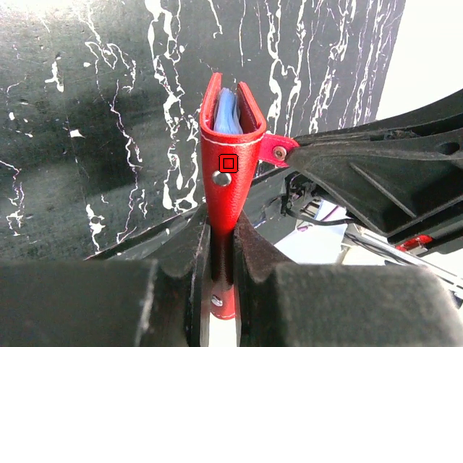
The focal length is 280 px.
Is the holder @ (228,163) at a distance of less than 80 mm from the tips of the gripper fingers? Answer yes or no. Yes.
